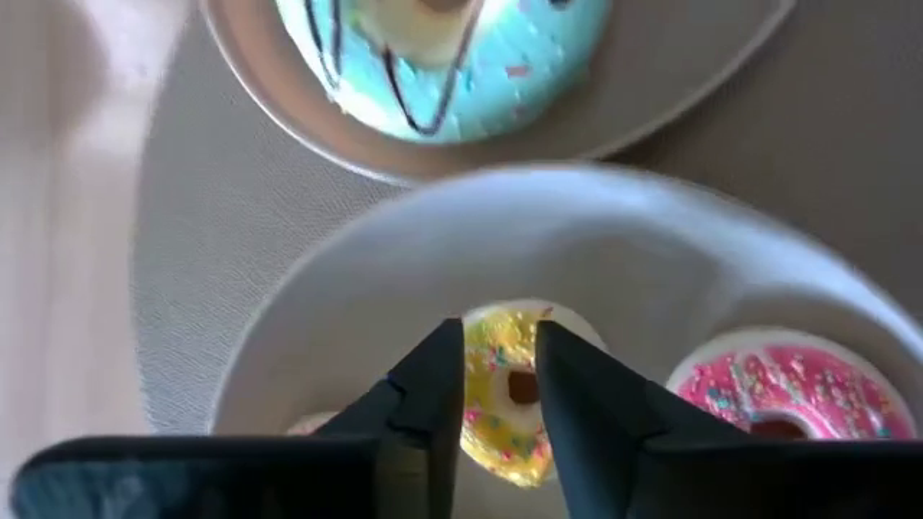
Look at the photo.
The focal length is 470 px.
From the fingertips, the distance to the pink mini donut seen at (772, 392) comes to 6.0 centimetres.
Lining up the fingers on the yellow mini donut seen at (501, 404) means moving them 0.1 centimetres to the left and 1.9 centimetres down.
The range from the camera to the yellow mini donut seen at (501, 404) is 11.9 centimetres.
